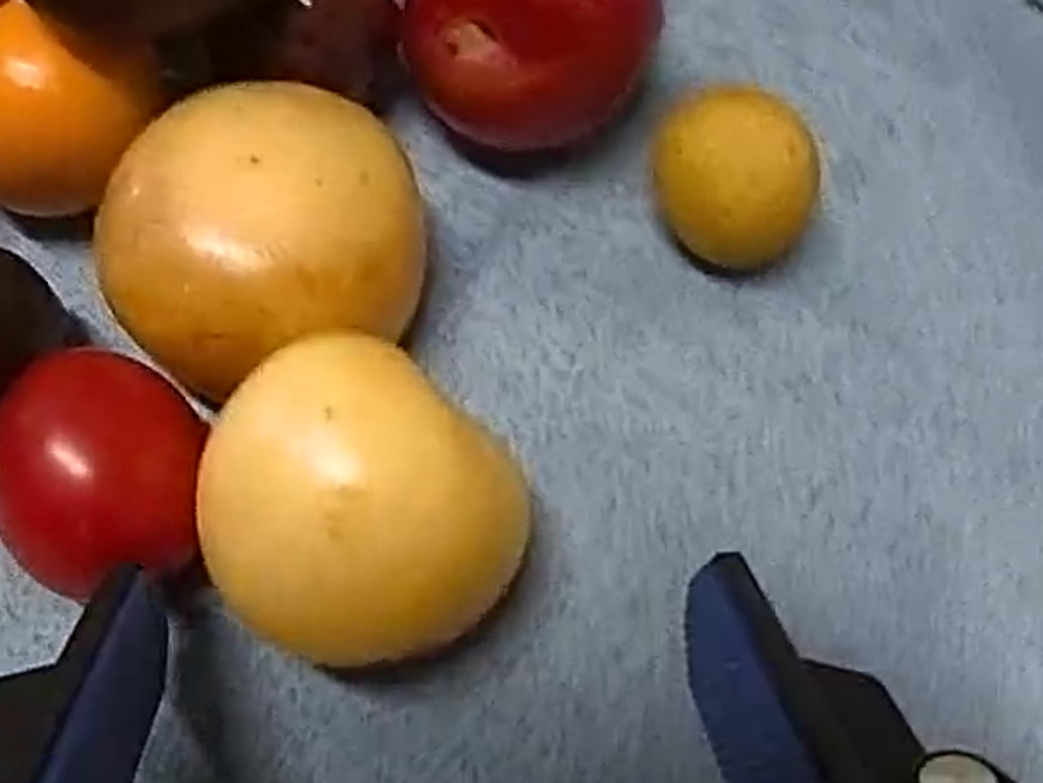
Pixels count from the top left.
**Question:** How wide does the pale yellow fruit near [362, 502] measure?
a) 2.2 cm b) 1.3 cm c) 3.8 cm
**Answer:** c

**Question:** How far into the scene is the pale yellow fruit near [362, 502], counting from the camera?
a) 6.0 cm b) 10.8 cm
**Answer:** b

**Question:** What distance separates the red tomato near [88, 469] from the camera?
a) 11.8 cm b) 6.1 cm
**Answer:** a

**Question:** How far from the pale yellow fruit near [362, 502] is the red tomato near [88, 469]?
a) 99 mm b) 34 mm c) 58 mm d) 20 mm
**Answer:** b

